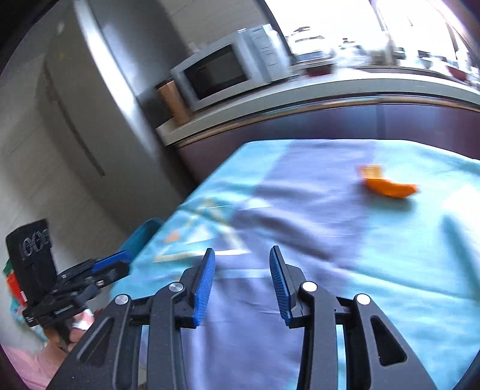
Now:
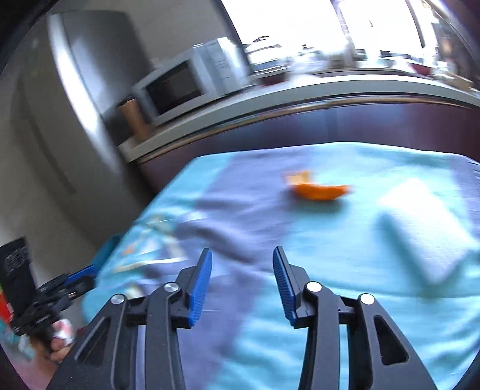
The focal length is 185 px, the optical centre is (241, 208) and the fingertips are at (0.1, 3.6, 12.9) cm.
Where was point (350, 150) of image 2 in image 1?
[409, 149]
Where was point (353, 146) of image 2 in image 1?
[412, 145]
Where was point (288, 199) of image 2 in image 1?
[361, 193]
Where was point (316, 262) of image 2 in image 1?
[391, 260]
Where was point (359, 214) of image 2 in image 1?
[427, 215]
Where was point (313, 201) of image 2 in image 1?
[386, 197]
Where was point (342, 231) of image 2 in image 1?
[414, 230]
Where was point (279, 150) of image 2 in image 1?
[341, 141]
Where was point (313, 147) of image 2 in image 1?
[374, 142]
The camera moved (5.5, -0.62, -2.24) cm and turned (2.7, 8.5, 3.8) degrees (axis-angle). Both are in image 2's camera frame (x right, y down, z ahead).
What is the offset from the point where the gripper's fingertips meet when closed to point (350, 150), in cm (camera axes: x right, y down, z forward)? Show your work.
Same point in image 1: (409, 149)
Lens distortion: too large to triangulate
Estimated depth ≈ 25.7 cm
Right of the camera ≈ 18.1 cm
Down from the camera ≈ -9.6 cm
Offset = (right, down, depth) - fingertips = (18.1, -9.6, 25.7) - (0.1, 3.6, 12.9) = (18.0, -13.2, 12.8) cm
Between the fingers? no
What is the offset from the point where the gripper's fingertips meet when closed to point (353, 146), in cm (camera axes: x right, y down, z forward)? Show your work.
Same point in image 1: (412, 145)
Lens distortion: too large to triangulate
Estimated depth ≈ 25.7 cm
Right of the camera ≈ 19.0 cm
Down from the camera ≈ -10.5 cm
Offset = (right, down, depth) - fingertips = (19.0, -10.5, 25.7) - (0.1, 3.6, 12.9) = (18.9, -14.1, 12.8) cm
Between the fingers? no
